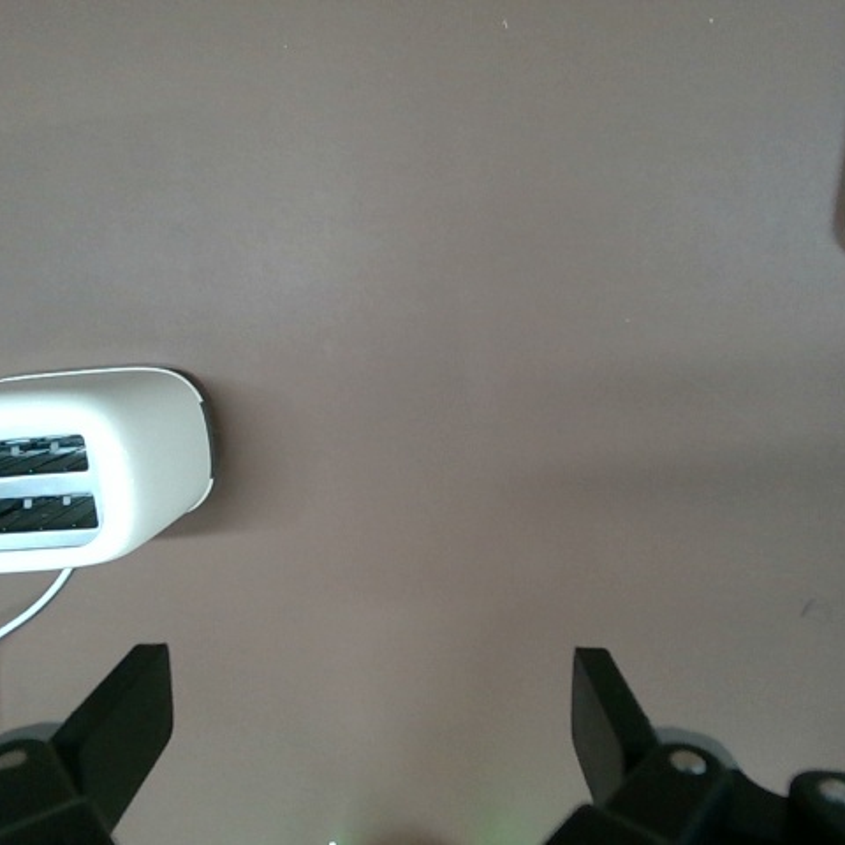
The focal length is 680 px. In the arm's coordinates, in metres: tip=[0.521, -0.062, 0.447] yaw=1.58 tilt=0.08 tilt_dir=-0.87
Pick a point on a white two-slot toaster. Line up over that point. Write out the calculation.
White two-slot toaster: pixel (22, 493)
Spot straight below the gripper: (433, 430)
Offset right in the image: about -0.287 m
Offset up in the image: about -0.020 m
Image right, in the arm's axes = (cos(yaw), sin(yaw)) = (cos(1.58), sin(1.58)) = (-0.009, 1.000)
Image up, in the arm's axes = (-sin(yaw), cos(yaw)) = (-1.000, -0.009)
Move = offset right * image right + offset up * image up = -0.287 * (-0.009, 1.000) + (-0.020) * (-1.000, -0.009) = (0.023, -0.287) m
New position = tip + move = (0.521, -0.062) + (0.023, -0.287) = (0.544, -0.349) m
Length of the move = sqrt(0.023^2 + (-0.287)^2) = 0.288 m
Lined up before moving (within 0.02 m)? 0.288 >= 0.02, so no
